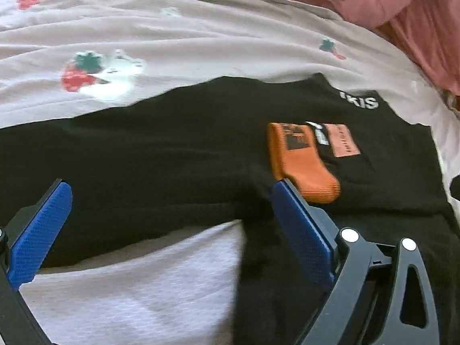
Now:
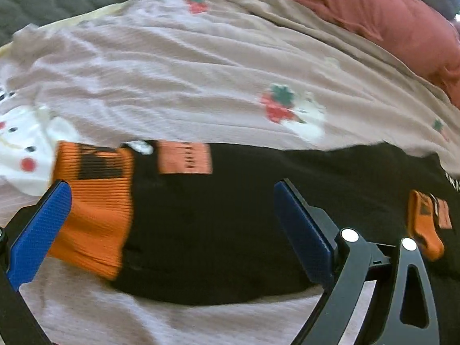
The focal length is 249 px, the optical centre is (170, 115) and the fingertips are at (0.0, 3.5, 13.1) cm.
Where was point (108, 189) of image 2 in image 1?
out of view
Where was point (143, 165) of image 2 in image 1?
out of view
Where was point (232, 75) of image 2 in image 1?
[35, 58]
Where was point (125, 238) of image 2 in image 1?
out of view
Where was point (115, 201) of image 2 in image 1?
out of view
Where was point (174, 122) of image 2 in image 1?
out of view
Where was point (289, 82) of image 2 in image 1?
[100, 46]
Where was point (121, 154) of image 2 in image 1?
out of view
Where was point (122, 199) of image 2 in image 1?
out of view
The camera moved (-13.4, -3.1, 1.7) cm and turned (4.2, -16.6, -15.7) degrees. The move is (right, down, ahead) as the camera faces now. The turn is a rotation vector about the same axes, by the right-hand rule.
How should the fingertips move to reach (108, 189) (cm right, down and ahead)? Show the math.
In image 1: out of view, so can't triangulate
Estimated depth ≈ 14.5 cm
Right of the camera ≈ -3.8 cm
Down from the camera ≈ 4.5 cm
From the fingertips = (right, down, depth) - fingertips = (-3.8, 4.5, 14.5) - (0.0, 3.5, 13.1) = (-3.8, 1.0, 1.4) cm
Between the fingers? maybe
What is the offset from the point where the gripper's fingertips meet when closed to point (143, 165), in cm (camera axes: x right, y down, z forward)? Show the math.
In image 1: out of view, so can't triangulate
Estimated depth ≈ 18.1 cm
Right of the camera = (x - centre x) × depth / focal length = (143 - 170) × 18.1 / 249 = -2.0 cm
Down from the camera = (y - centre y) × depth / focal length = (165 - 115) × 18.1 / 249 = 3.6 cm
From the fingertips = (right, down, depth) - fingertips = (-2.0, 3.6, 18.1) - (0.0, 3.5, 13.1) = (-2.0, 0.1, 5.0) cm
Between the fingers? no
